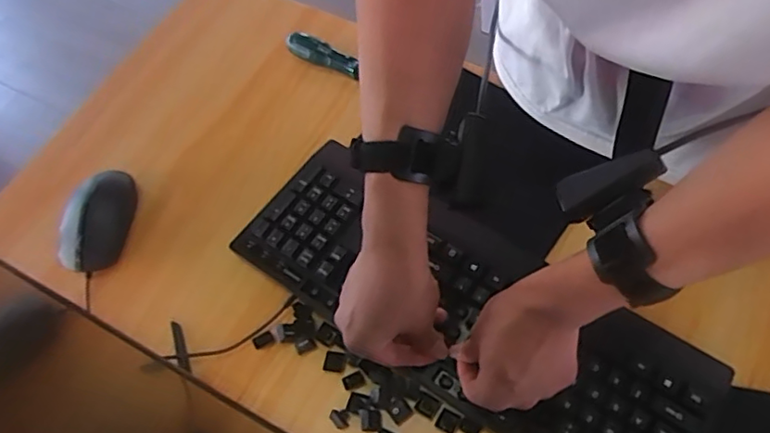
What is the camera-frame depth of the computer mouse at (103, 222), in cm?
58.3
